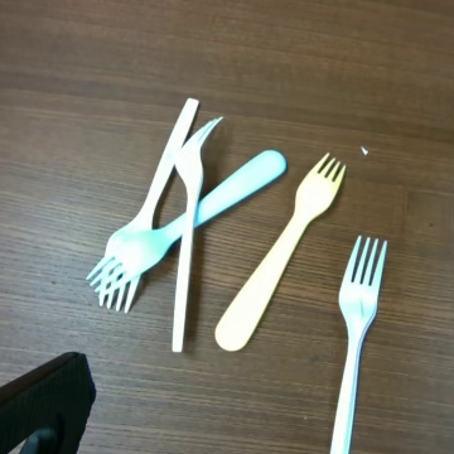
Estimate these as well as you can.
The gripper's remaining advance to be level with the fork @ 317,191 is twenty-one centimetres.
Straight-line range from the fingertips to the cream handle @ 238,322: eighteen centimetres.
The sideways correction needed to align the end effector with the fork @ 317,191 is two centimetres right.
